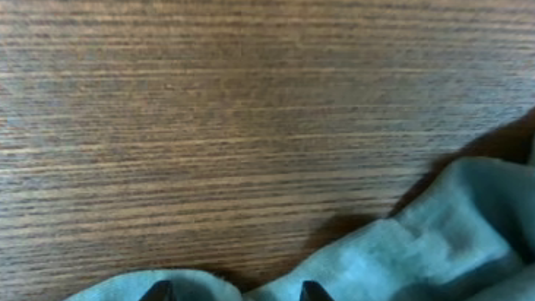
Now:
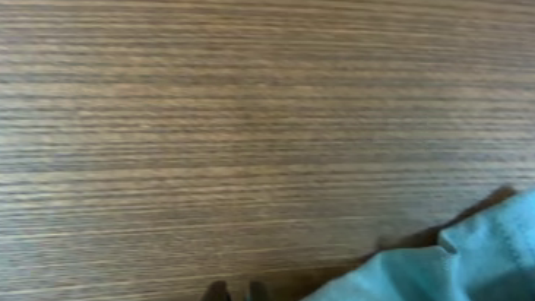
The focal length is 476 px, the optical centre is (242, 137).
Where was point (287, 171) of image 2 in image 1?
[324, 1]
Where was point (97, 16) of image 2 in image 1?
out of view
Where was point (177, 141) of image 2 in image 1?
out of view
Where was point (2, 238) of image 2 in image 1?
out of view
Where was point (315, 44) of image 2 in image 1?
out of view
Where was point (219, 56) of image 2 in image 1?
out of view
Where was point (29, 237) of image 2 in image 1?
out of view
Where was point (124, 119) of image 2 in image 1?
out of view
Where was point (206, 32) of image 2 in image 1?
out of view
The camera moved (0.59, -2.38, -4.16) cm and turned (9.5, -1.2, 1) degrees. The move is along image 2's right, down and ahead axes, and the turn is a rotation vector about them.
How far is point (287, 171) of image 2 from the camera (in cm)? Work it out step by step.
In image 1: (324, 1)
Lens distortion: small
Without the rotation = (324, 1) rotated by (-9.5, 1.2, -1) degrees = (330, 81)
Shift in y = 81 − 171 = -90 px
Pixels from centre = 81 − 137 = -56 px
Depth = (focal length × move down − pixels from centre × move ahead) ÷ shift = (476 × (-2.38) − (-56) × (-4.16)) ÷ (-90) = (-1132.88 − 232.96) ÷ (-90) = -1365.84 ÷ (-90) = 15.2 cm
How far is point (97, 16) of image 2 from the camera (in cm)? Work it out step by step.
In image 1: out of view, so can't triangulate
Estimated depth ≈ 14.7 cm
